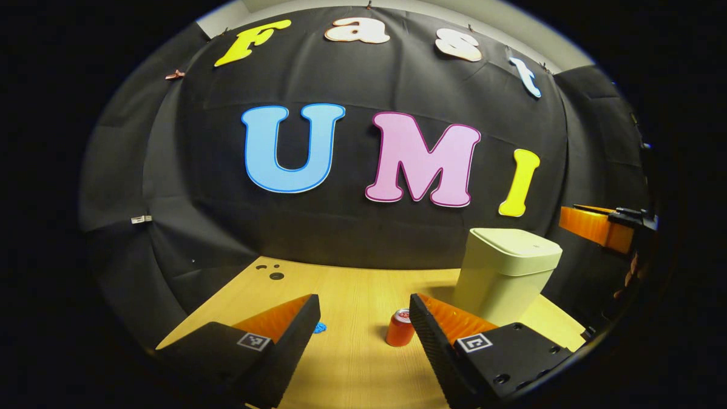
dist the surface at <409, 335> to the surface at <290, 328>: 36.3 cm
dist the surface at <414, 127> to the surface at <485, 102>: 29.5 cm
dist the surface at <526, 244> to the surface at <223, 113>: 95.8 cm
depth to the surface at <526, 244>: 27.1 cm
